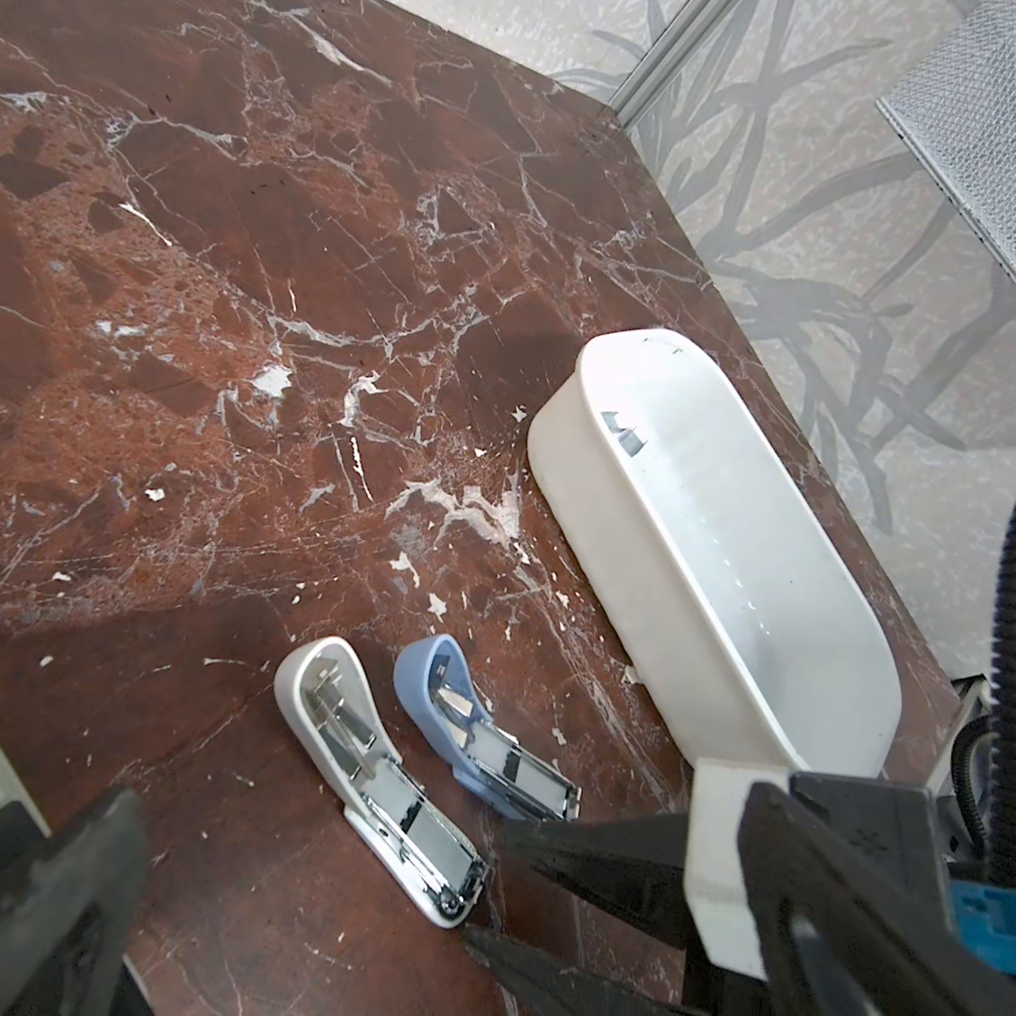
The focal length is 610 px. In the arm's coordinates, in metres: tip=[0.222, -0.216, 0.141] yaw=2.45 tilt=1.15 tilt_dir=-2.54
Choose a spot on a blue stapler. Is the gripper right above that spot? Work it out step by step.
Blue stapler: at (524, 788)
Spot straight below the gripper: (203, 875)
Error right in the image ≈ 0.117 m
Error up in the image ≈ 0.029 m
Image right, in the arm's axes = (cos(yaw), sin(yaw)) = (cos(2.45), sin(2.45)) = (-0.770, 0.638)
Image up, in the arm's axes = (-sin(yaw), cos(yaw)) = (-0.638, -0.770)
Move = error right · image right + error up · image up = 0.117 · (-0.770, 0.638) + 0.029 · (-0.638, -0.770) = (-0.109, 0.052) m
New position = tip + move = (0.222, -0.216) + (-0.109, 0.052) = (0.113, -0.164) m
Length of the move = √((-0.109)² + 0.052²) = 0.121 m
Lined up (within 0.02 m)? 0.121 ≥ 0.02, so no
